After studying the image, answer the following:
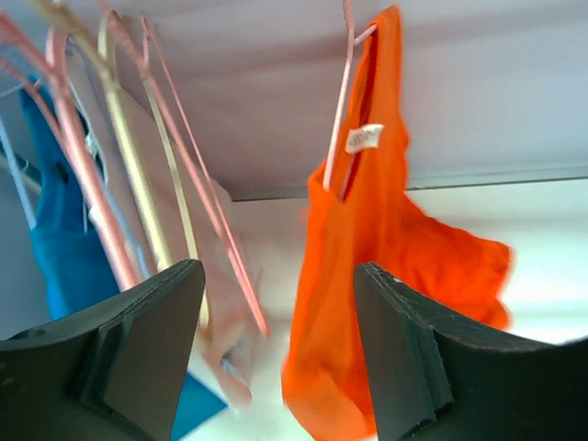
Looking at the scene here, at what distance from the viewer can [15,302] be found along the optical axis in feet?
1.441

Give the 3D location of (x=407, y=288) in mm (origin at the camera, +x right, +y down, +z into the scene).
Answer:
(35, 18, 106)

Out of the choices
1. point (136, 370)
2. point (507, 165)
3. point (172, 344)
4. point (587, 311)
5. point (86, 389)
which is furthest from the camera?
point (507, 165)

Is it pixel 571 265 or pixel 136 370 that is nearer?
pixel 136 370

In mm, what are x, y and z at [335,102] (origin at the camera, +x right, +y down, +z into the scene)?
(69, -186, 539)

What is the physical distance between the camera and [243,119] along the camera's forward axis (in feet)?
1.900

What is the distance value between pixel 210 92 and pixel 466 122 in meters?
0.400

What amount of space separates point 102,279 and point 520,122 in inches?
24.28

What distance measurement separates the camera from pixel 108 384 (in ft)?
0.239

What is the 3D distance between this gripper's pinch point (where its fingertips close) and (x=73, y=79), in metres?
0.315

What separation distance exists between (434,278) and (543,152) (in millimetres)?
301

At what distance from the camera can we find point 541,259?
56.5cm

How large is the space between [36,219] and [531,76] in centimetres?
60.2

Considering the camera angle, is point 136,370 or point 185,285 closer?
point 136,370

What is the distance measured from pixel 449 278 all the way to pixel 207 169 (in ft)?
1.549

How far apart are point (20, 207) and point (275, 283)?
1.257ft

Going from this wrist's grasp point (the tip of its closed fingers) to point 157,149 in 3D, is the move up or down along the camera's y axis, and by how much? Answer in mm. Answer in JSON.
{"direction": "up", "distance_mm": 121}

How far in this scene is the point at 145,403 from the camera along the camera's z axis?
91 mm

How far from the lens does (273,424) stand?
1.711ft

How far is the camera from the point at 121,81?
479 millimetres

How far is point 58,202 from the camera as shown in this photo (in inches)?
11.85

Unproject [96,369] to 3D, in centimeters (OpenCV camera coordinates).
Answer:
(-3.7, 2.8, 6.8)

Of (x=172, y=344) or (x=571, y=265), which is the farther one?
(x=571, y=265)

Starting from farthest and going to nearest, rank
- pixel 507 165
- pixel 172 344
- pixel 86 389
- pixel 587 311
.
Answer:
pixel 507 165 → pixel 587 311 → pixel 172 344 → pixel 86 389

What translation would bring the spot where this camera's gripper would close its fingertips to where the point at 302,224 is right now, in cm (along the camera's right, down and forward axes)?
(2.9, -2.0, 52.6)

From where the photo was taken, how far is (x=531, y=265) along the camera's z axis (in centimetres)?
56.3

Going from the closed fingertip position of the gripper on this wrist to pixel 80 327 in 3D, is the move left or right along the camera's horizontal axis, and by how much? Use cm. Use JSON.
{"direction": "left", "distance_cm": 3.9}
